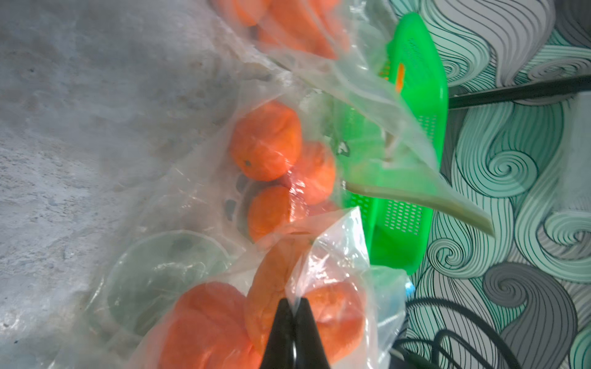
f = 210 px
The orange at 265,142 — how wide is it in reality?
7.4 cm.
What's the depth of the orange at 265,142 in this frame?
18.7 cm.
